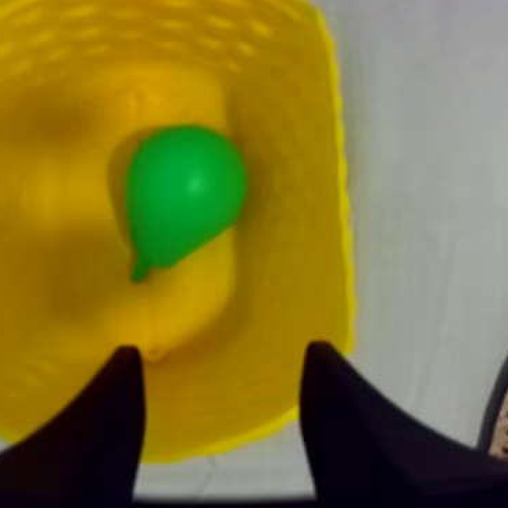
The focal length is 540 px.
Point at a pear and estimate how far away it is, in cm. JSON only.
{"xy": [183, 193], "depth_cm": 27.3}
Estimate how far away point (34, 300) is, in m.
0.311
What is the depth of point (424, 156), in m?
0.351
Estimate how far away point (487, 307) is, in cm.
35.1
